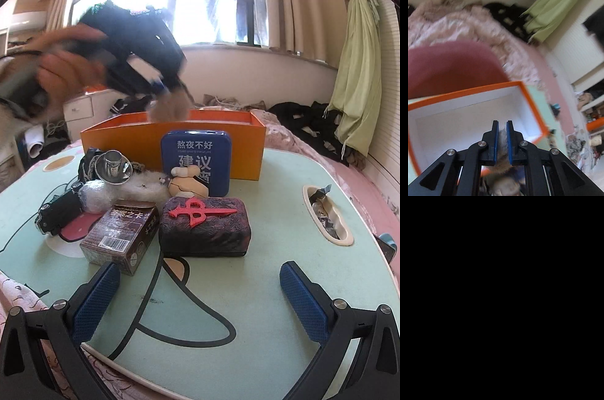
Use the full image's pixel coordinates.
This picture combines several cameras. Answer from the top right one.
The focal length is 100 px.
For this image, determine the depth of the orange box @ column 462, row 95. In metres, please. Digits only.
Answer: 0.159
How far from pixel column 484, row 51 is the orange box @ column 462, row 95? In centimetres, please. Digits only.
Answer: 15.1
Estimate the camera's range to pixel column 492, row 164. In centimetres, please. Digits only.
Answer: 6.5
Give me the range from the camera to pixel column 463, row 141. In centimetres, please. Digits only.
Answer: 15.7
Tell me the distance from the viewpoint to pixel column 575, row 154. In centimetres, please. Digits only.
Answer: 45.7
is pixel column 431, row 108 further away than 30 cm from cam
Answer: No.
